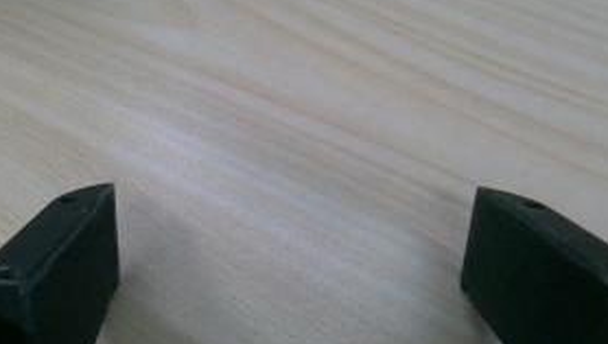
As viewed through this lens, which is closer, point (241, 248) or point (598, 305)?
point (598, 305)

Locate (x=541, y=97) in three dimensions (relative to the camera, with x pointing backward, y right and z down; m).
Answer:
(-0.140, 0.065, -0.021)

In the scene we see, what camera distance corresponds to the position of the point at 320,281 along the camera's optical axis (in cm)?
10.6

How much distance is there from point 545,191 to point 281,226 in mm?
66

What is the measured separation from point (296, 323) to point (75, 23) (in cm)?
10.8

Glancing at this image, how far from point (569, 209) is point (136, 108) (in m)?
0.11

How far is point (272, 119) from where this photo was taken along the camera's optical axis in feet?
0.41

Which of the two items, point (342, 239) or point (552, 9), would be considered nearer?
point (342, 239)

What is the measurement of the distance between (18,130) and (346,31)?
9.7 centimetres

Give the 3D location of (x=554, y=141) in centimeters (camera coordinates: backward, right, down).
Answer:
(-13.3, 6.5, -0.8)

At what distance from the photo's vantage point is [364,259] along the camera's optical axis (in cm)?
11.0

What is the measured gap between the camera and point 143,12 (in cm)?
14.1

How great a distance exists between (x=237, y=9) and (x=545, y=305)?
11.4 cm

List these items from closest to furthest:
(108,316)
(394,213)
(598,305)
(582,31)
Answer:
(598,305) → (108,316) → (394,213) → (582,31)

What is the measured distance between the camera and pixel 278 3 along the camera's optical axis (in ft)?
0.49

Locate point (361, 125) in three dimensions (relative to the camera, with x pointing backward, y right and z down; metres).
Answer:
(-0.128, 0.015, -0.012)

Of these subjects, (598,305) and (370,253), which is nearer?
(598,305)

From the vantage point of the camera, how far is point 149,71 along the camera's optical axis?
5.12 inches

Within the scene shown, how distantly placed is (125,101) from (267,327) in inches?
2.76

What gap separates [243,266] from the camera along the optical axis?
105 millimetres

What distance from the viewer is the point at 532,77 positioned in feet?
0.47

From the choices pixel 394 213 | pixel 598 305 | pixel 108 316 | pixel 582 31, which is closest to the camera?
pixel 598 305

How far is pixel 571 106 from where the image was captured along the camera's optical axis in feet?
0.46
